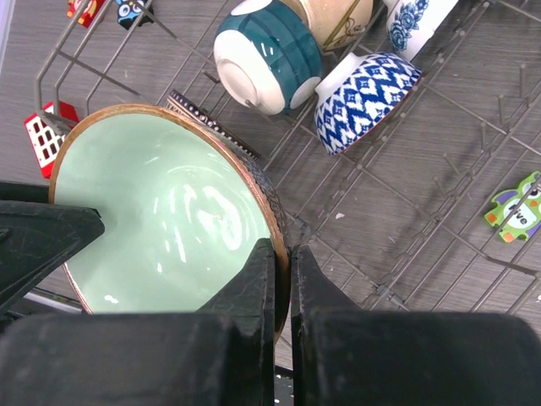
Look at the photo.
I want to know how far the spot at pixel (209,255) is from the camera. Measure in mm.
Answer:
I'd say 182 mm.
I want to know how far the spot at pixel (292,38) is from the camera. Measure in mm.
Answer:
I'd say 327 mm.
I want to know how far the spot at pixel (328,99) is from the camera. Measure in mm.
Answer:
I'd say 327 mm.
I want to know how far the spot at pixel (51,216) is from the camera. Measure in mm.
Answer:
I'd say 159 mm.
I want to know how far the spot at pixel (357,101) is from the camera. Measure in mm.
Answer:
I'd say 304 mm.
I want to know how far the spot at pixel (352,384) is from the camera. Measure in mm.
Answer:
I'd say 30 mm.
